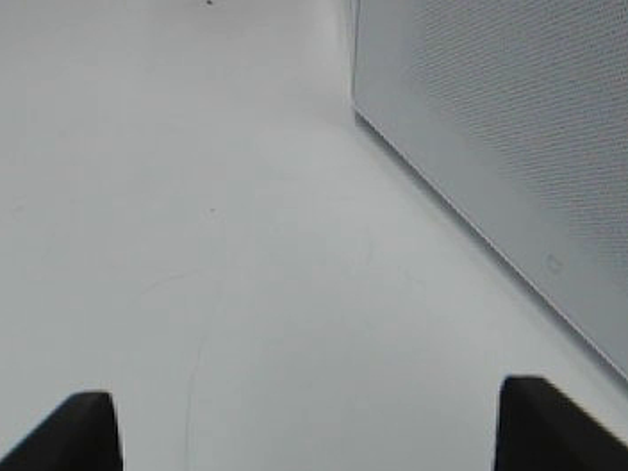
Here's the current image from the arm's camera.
What depth does the camera see point x=363, y=104 at?
A: 0.737 m
B: 0.525 m
Answer: B: 0.525 m
What's the camera depth reading for point x=566, y=311?
A: 0.912 m
B: 0.427 m
Answer: B: 0.427 m
For this image, determine the depth of point x=107, y=250.
A: 0.465 m
B: 0.243 m
Answer: A: 0.465 m
Point x=448, y=364 — depth?
A: 0.239 m
B: 0.719 m
C: 0.415 m
Answer: C: 0.415 m
What depth does the camera see point x=289, y=248 at?
A: 0.467 m
B: 0.896 m
Answer: A: 0.467 m
How much distance separates the camera from point x=619, y=461?
A: 0.094 m
B: 0.447 m
C: 0.205 m
D: 0.043 m
Answer: A: 0.094 m
